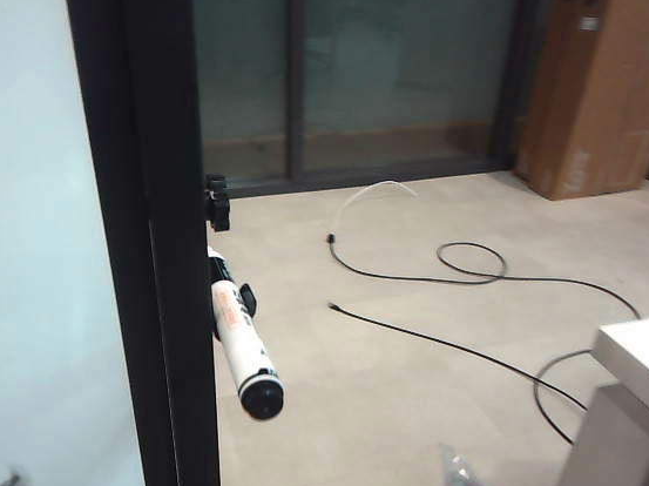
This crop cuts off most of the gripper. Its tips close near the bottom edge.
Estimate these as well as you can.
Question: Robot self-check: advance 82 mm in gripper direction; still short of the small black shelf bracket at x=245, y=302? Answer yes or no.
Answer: Yes

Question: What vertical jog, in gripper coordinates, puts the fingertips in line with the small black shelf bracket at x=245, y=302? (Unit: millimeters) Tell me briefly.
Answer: It's 52 mm down.

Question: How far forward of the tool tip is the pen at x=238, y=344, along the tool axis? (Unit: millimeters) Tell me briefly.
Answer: I'd say 96 mm.

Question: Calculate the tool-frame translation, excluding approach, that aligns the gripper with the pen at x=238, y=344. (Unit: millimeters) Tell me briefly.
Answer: It's 11 mm left and 47 mm down.

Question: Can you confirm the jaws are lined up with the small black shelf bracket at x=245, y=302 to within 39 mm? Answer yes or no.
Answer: No

